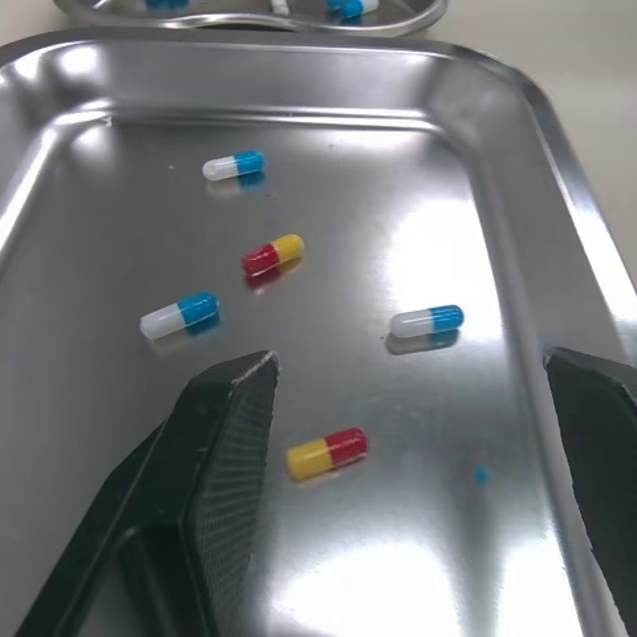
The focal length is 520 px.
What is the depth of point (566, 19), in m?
0.28
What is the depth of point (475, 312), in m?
0.15
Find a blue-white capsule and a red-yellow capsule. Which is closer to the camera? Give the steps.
Blue-white capsule: pixel (447, 317), depth ≈ 14.8 cm
Red-yellow capsule: pixel (317, 457), depth ≈ 12.2 cm
Depths: 12.2 < 14.8
Answer: red-yellow capsule
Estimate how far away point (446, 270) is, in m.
0.17
